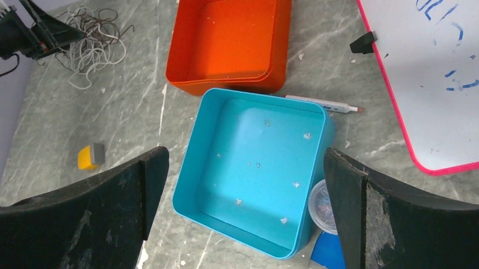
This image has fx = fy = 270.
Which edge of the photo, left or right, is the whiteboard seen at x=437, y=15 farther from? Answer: left
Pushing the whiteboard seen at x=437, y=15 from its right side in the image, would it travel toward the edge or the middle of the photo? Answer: the middle
